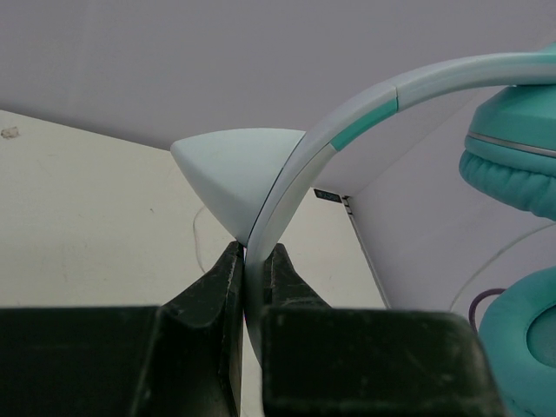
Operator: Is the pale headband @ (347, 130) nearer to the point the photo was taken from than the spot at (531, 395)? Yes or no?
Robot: Yes
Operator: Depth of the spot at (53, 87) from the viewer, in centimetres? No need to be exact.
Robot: 60 cm
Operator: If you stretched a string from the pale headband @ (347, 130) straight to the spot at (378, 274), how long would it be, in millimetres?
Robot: 947 mm
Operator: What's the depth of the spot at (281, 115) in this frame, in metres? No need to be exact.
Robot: 0.77 m
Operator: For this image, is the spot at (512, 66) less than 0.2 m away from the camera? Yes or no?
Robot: Yes
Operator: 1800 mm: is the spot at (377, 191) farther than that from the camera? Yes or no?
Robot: No
